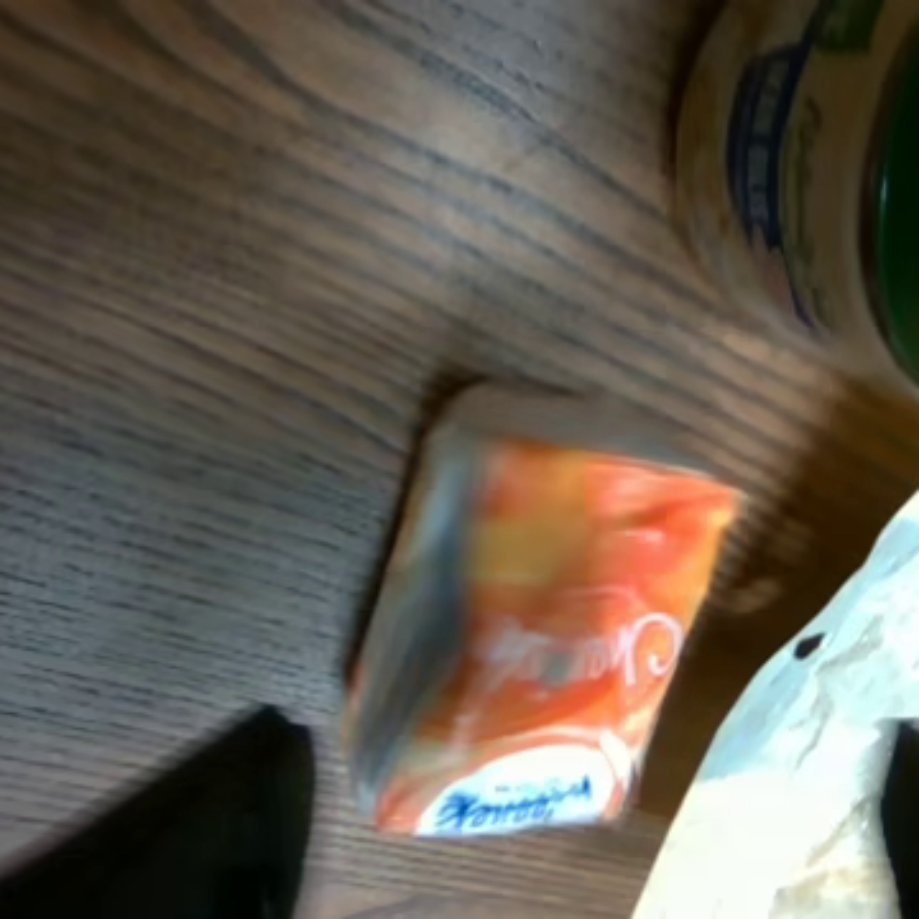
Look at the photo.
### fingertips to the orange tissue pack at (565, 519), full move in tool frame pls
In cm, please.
0.2 cm left; 1.2 cm up; 3.3 cm forward

